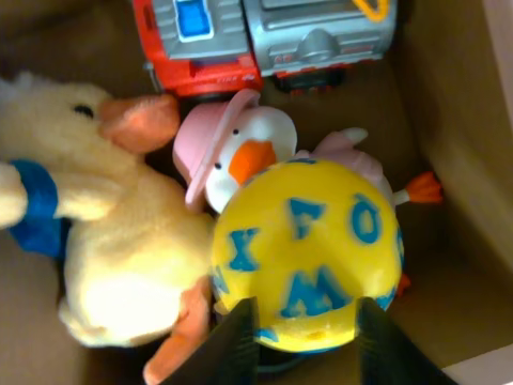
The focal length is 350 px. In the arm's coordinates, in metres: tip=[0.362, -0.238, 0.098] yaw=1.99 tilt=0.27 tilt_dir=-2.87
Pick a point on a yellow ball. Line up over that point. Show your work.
Yellow ball: at (307, 235)
Spot straight below the gripper: (306, 315)
Gap right in the image: about 0.000 m
Gap up in the image: about 0.021 m
Image right, in the arm's axes = (cos(yaw), sin(yaw)) = (cos(1.99), sin(1.99)) = (-0.407, 0.913)
Image up, in the arm's axes = (-sin(yaw), cos(yaw)) = (-0.913, -0.407)
Move = gap right * image right + gap up * image up = 0.000 * (-0.407, 0.913) + 0.021 * (-0.913, -0.407) = (-0.019, -0.009) m
New position = tip + move = (0.362, -0.238) + (-0.019, -0.009) = (0.343, -0.247) m
Length of the move = sqrt((-0.019)^2 + (-0.009)^2) = 0.021 m
Lined up already (within 0.02 m)? 0.021 >= 0.02, so no
